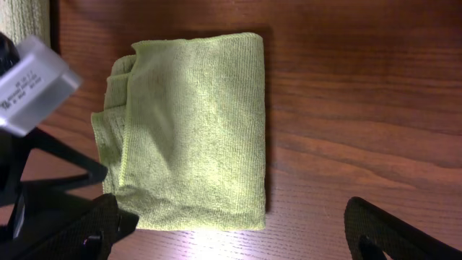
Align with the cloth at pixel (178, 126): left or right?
Left for the cloth at pixel (178, 126).
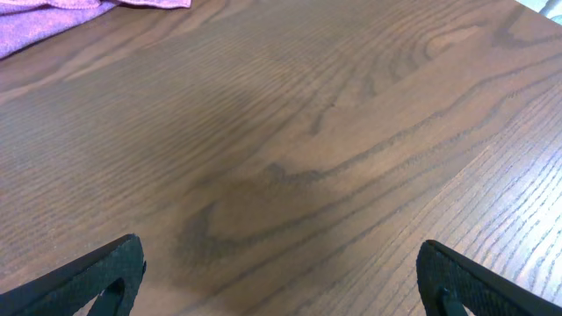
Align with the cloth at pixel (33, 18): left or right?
Left for the cloth at pixel (33, 18).
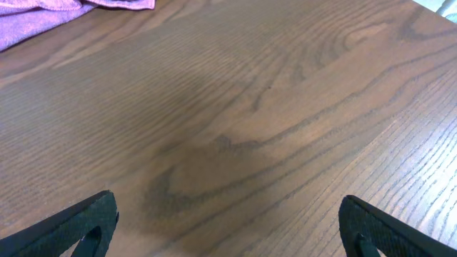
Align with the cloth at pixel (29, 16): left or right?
Left for the cloth at pixel (29, 16).
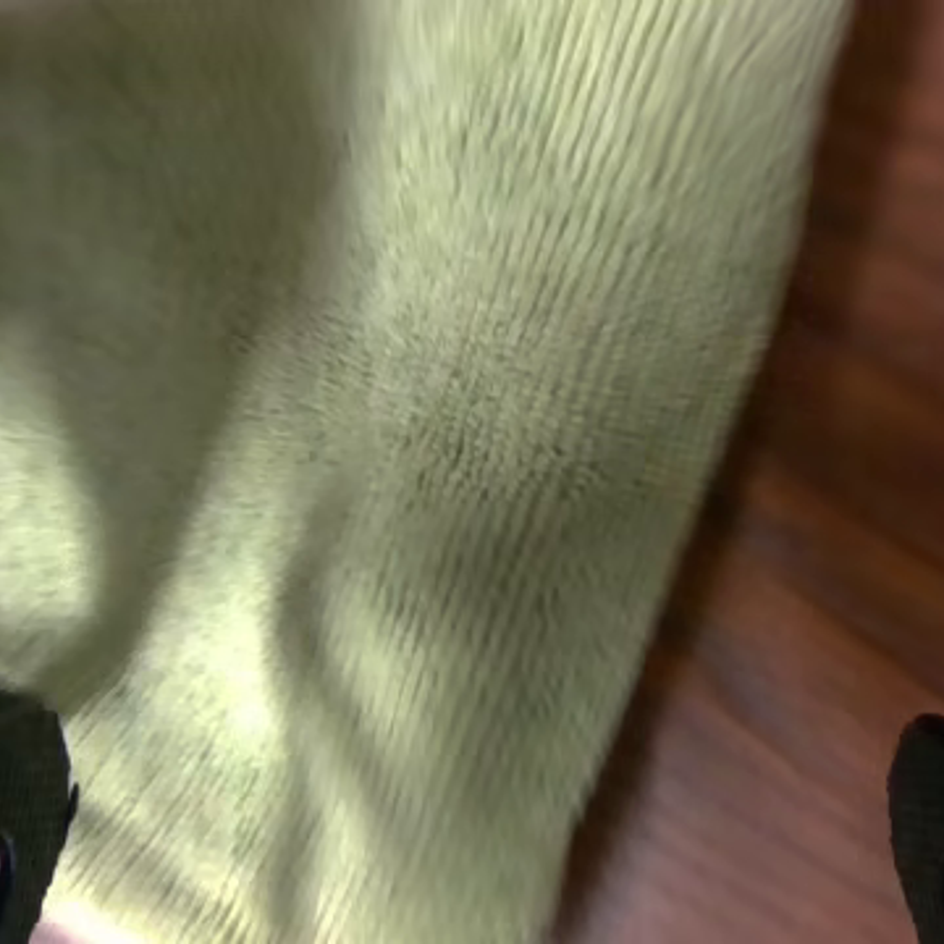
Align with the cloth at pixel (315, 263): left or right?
Left for the cloth at pixel (315, 263).
